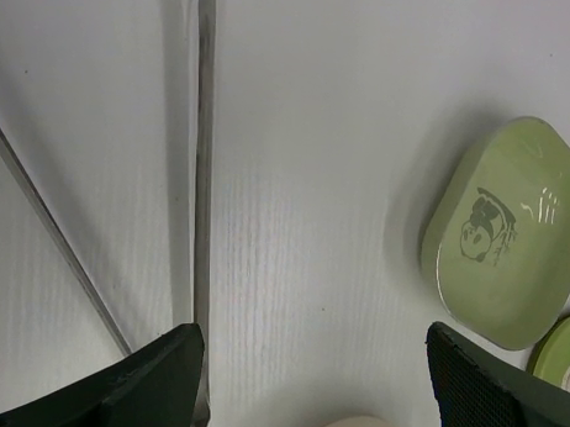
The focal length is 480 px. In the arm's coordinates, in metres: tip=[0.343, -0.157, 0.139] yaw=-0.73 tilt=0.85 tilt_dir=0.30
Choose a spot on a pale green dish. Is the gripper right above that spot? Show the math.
Pale green dish: pixel (513, 223)
Where the gripper would land: (195, 275)
Gap right in the picture ≈ 0.247 m
Gap up in the picture ≈ 0.017 m
Picture right, in the arm's axes = (cos(yaw), sin(yaw)) = (cos(-0.73), sin(-0.73)) = (0.745, -0.667)
Picture up, in the arm's axes = (-sin(yaw), cos(yaw)) = (0.667, 0.745)
Move = gap right × picture right + gap up × picture up = 0.247 × (0.745, -0.667) + 0.017 × (0.667, 0.745) = (0.195, -0.152) m
Goal = tip + move = (0.343, -0.157) + (0.195, -0.152) = (0.538, -0.309) m
Distance to move = √(0.195² + (-0.152)²) = 0.247 m
Lined up (within 0.02 m)? 0.247 ≥ 0.02, so no
